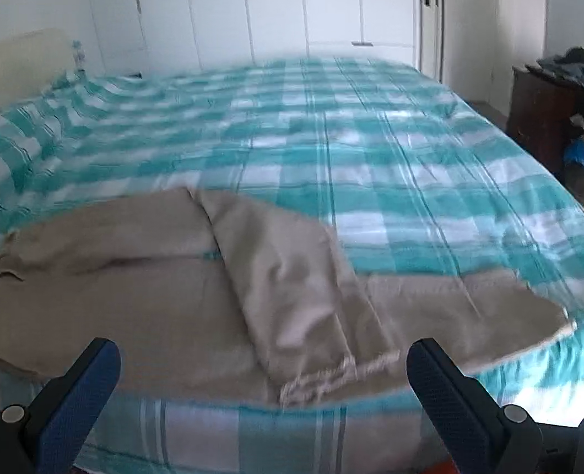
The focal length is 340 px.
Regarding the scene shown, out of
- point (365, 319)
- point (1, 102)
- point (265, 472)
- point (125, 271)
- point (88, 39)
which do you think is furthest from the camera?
point (88, 39)

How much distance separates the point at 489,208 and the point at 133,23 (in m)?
2.50

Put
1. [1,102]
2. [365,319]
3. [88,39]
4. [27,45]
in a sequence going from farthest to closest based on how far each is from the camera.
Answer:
[88,39] > [27,45] > [1,102] > [365,319]

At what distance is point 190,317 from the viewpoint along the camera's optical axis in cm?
37.4

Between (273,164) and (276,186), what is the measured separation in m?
0.09

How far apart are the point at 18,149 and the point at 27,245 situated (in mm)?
466

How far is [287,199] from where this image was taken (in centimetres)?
59.8

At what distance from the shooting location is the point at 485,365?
0.27 m

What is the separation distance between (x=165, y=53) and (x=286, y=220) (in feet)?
7.40

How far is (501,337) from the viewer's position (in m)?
0.30

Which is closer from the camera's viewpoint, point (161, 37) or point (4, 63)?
point (4, 63)

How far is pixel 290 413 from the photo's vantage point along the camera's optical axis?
279 millimetres

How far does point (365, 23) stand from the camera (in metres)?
1.98

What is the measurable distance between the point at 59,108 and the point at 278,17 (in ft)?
5.27

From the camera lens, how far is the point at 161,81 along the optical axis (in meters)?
1.45

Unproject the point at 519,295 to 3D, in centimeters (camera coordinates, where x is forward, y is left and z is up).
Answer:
(36.4, -29.7, -7.4)

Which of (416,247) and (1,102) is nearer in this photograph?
(416,247)

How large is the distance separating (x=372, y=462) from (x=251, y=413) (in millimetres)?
132

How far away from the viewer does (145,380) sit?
0.30 meters

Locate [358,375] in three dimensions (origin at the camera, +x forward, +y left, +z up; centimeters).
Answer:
(29.3, -6.4, -12.8)

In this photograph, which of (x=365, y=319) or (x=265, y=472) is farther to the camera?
(x=365, y=319)

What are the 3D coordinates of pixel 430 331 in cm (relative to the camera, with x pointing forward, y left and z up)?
(33.5, -15.1, -10.1)

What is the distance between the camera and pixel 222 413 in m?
0.28
